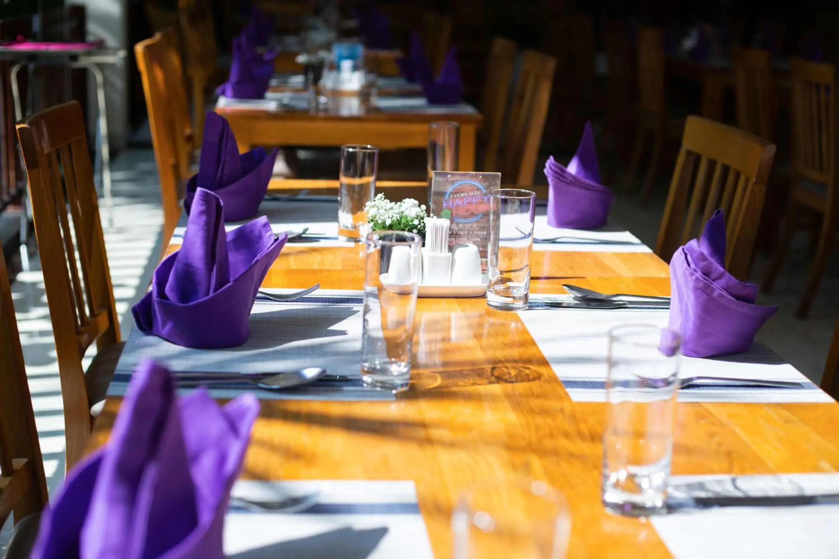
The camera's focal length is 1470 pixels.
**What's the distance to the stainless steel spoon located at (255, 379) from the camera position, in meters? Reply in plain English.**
1.59 m, roughly.

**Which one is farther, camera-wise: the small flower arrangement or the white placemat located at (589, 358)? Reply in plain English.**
It would be the small flower arrangement.

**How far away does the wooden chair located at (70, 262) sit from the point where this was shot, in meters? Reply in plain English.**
Roughly 2.16 m from the viewpoint.

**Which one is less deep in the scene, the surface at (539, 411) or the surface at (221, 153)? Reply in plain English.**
It's the surface at (539, 411).

